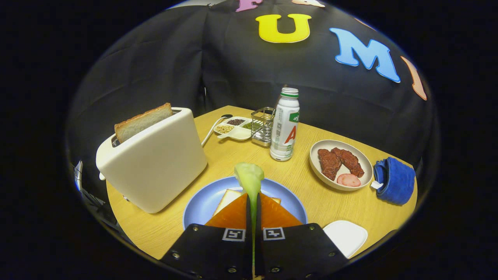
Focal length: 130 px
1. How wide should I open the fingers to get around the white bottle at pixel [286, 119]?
5.7 centimeters
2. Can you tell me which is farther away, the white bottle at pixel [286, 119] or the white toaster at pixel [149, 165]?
the white bottle
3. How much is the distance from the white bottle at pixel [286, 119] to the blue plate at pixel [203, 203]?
26.8 centimeters
